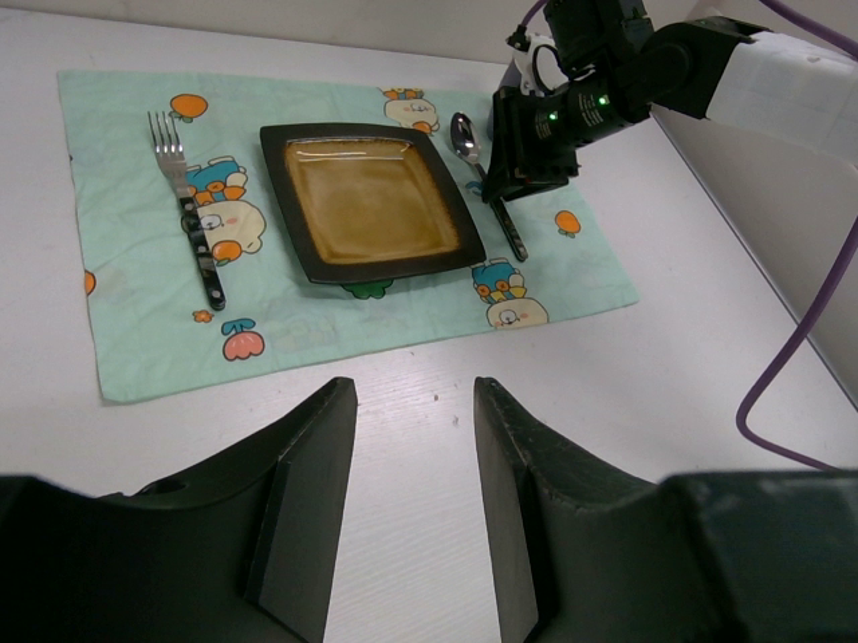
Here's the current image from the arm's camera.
Is the fork near [188, 221] less than 31 in from the gripper's fingertips?
Answer:
yes
How far past the fingertips, in the pointing direction, is the mint-green cartoon placemat near [134, 320]?
Answer:
7.1 in
How far to the left or right of where the gripper is pointing is the mint-green cartoon placemat near [134, 320]?
Answer:
8.9 in to the left
